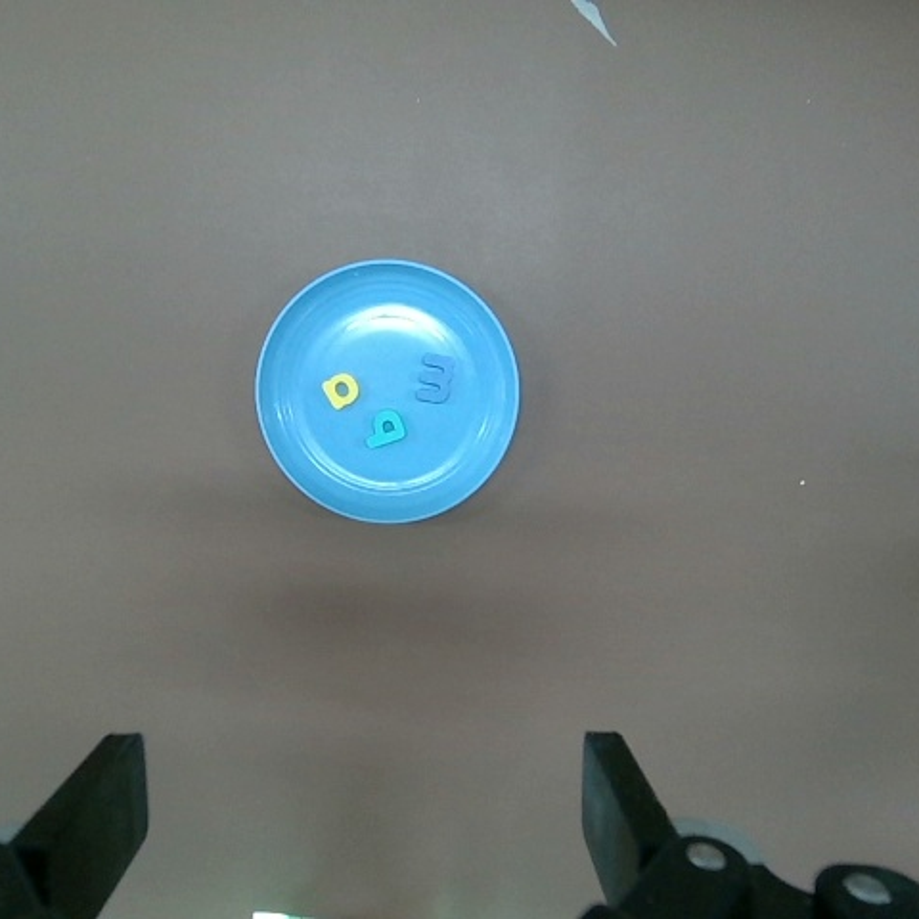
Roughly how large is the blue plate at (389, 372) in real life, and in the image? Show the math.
Actual size ≈ 19.6 cm
Edges: (387, 261), (387, 521)
Apparent size = 521 − 261 = 260 px
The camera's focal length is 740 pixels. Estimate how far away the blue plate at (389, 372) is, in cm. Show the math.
Depth = focal length × actual size / apparent size = 740 × 19.6 / 260 = 55.8 cm
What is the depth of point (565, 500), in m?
0.595
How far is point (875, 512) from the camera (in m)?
0.596
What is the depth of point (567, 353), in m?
0.575
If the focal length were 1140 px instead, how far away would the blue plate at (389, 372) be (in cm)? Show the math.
Depth = focal length × actual size / apparent size = 1140 × 19.6 / 260 = 85.9 cm
